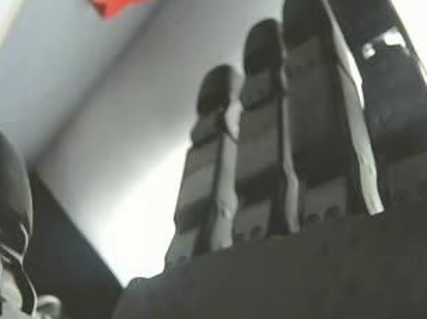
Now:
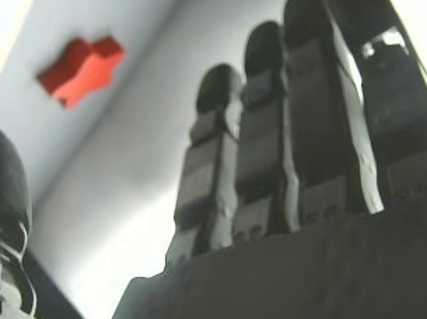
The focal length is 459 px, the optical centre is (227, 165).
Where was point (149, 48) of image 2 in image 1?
out of view
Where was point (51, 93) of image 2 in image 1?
out of view
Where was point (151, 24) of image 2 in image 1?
out of view
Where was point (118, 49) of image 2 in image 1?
out of view
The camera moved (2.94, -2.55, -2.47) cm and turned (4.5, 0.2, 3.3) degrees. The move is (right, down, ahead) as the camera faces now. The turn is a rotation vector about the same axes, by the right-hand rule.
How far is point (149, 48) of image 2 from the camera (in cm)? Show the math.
Match in image 1: out of view, so can't triangulate
Estimated depth ≈ 39.2 cm
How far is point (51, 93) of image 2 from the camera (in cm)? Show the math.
Match in image 1: out of view, so can't triangulate
Estimated depth ≈ 30.3 cm
